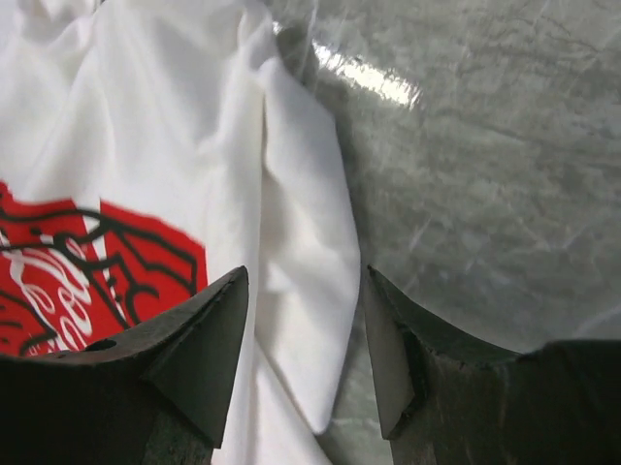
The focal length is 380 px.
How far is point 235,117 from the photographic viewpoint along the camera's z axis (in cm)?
16.0

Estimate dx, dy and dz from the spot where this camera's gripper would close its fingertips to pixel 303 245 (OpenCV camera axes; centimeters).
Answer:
(-0.2, -1.1, 3.7)

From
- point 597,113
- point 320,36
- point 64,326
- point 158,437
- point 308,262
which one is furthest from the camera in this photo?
point 64,326

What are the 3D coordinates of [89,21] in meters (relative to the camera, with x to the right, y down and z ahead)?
(-0.120, -0.110, 0.199)

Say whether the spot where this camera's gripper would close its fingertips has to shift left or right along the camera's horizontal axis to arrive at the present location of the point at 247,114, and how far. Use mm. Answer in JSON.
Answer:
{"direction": "left", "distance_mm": 24}

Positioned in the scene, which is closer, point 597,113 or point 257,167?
point 597,113

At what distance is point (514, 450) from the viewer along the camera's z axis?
0.041m

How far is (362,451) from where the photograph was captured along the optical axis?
0.704 feet

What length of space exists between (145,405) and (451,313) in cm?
14.3

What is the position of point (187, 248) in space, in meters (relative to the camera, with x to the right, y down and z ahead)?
(-0.072, 0.010, 0.211)

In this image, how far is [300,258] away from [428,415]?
5.14 inches

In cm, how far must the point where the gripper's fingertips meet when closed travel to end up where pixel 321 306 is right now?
4.7

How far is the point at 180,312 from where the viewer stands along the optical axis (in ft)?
0.323

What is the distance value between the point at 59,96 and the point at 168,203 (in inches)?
4.03

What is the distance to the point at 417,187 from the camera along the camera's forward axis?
165 mm

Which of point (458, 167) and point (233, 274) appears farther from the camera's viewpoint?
point (458, 167)

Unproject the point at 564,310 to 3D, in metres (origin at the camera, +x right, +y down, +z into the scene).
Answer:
(0.101, 0.033, 0.155)

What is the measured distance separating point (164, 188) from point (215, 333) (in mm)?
125

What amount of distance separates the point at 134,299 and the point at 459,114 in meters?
0.221

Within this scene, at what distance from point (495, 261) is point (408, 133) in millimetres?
65

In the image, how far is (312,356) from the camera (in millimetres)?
202

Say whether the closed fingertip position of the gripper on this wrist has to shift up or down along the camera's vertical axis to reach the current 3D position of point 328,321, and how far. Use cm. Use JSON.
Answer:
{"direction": "down", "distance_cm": 2.7}

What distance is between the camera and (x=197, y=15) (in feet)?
0.519

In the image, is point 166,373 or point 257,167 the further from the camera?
point 257,167

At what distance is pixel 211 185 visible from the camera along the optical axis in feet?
0.573

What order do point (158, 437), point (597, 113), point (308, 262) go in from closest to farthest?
point (158, 437) < point (597, 113) < point (308, 262)

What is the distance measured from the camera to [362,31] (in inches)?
6.15
